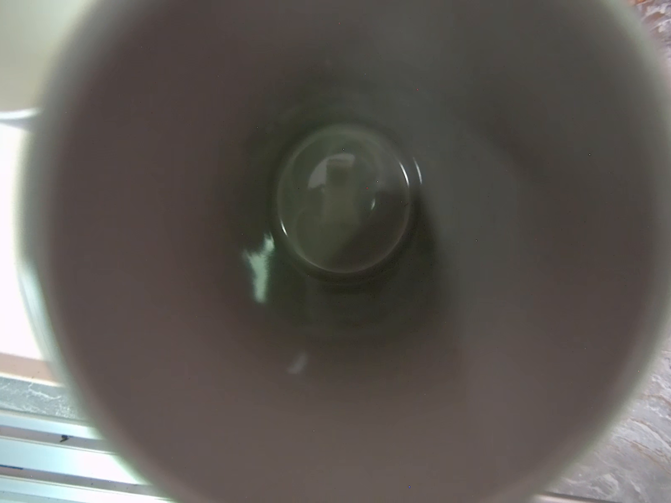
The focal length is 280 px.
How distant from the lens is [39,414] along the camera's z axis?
220 mm

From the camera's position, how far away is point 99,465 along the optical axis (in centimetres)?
22.6

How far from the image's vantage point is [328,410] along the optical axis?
0.258ft

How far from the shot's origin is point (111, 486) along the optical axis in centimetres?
22.8

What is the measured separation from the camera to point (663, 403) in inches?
8.77

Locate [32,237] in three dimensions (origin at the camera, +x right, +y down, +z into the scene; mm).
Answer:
(-51, -2, 50)

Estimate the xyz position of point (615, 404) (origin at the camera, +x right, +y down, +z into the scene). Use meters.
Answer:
(0.049, 0.025, 0.048)

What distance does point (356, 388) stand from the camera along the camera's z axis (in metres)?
0.085

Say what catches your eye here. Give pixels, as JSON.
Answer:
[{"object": "dark grey mug", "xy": [335, 261]}]

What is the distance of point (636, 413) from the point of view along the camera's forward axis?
0.735ft

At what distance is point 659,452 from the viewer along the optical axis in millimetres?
229
